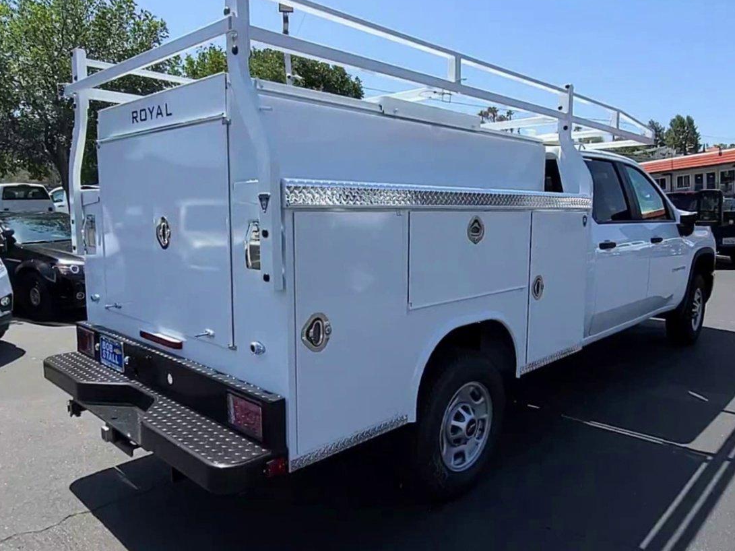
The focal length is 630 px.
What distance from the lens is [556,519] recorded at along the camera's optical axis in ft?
10.8

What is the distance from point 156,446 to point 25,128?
63.5 feet

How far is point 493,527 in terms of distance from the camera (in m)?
3.22

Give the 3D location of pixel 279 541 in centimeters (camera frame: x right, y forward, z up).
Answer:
(-44, 313, -133)

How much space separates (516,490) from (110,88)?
15.0 metres

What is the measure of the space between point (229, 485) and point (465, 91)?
8.05 feet

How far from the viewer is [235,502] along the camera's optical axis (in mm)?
3541

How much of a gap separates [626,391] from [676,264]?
1.64 metres

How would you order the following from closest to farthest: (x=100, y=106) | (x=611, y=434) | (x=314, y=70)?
(x=611, y=434)
(x=100, y=106)
(x=314, y=70)

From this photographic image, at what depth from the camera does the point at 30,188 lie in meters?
20.3

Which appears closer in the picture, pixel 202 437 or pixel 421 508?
pixel 202 437

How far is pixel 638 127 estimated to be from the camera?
225 inches

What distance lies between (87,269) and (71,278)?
202 inches

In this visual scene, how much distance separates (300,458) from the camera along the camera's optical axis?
2628 millimetres

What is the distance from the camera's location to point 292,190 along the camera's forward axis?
247 cm

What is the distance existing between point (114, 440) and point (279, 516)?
0.97 metres

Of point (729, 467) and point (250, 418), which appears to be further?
point (729, 467)

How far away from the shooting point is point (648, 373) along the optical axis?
6.05 meters

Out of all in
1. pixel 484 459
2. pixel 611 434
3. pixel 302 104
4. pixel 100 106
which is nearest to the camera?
pixel 302 104

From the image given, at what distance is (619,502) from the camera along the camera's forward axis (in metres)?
3.48

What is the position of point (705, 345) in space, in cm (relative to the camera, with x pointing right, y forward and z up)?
(394, 724, -82)

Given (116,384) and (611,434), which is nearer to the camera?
(116,384)

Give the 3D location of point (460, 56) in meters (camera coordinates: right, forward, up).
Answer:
(0.55, 3.70, 1.29)
